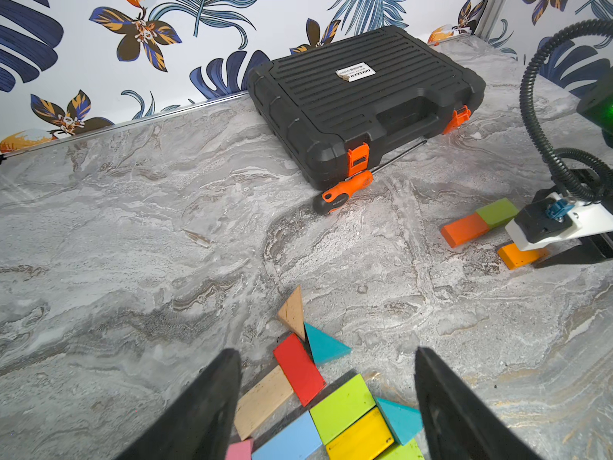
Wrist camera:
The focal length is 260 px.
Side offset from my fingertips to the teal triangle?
Left by 0.004 meters.
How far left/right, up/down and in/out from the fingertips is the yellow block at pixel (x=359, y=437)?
Right by 0.030 meters / down by 0.196 meters / forward by 0.066 meters.
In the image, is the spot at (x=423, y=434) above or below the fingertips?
Below.
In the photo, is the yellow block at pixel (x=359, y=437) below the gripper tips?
Yes.
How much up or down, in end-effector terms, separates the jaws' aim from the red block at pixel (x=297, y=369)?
Down by 0.168 meters.
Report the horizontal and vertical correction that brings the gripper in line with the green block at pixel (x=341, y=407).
Right by 0.014 meters / down by 0.185 meters.
